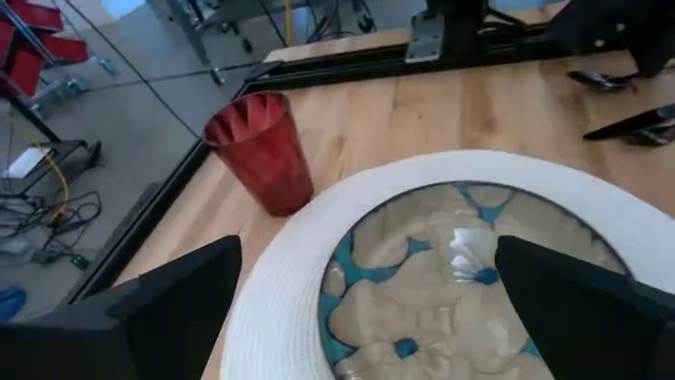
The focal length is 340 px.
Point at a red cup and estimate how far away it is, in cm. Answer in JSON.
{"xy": [268, 137], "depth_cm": 32.0}
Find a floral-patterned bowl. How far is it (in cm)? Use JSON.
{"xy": [420, 322], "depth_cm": 26.1}
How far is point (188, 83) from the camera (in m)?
3.094
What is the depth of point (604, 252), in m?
0.240
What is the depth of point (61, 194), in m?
2.284
